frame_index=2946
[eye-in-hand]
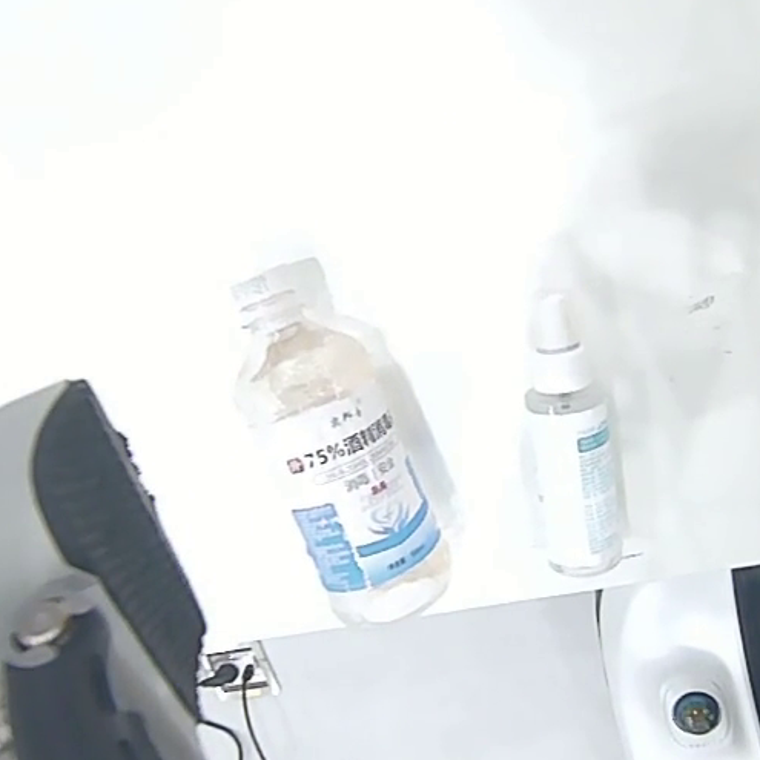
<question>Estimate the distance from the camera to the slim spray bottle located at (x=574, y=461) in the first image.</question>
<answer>13.7 inches</answer>
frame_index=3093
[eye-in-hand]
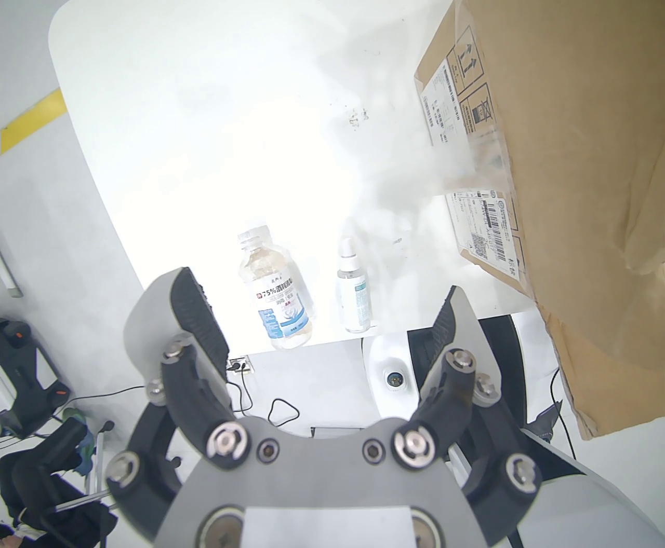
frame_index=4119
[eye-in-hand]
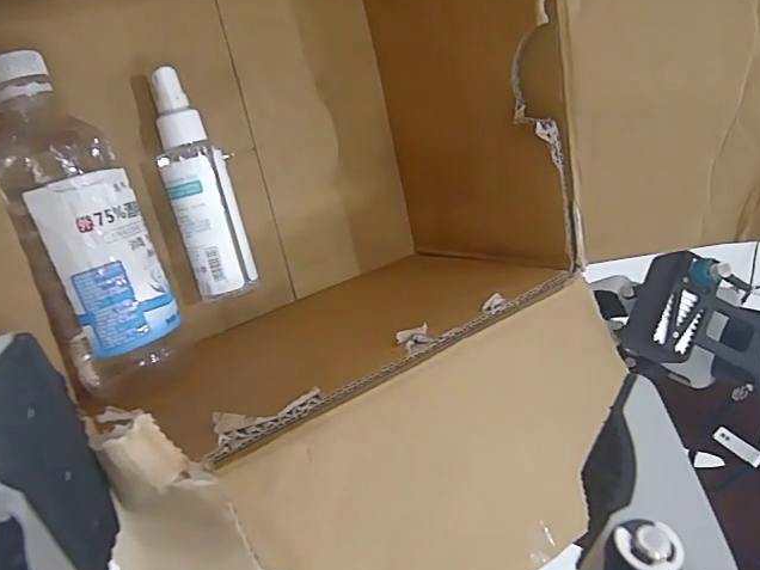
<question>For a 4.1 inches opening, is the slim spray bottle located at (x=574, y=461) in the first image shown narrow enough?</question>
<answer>Yes</answer>
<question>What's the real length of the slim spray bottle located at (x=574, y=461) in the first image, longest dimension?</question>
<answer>5.6 inches</answer>
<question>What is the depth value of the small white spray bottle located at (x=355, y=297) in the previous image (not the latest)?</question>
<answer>13.7 inches</answer>
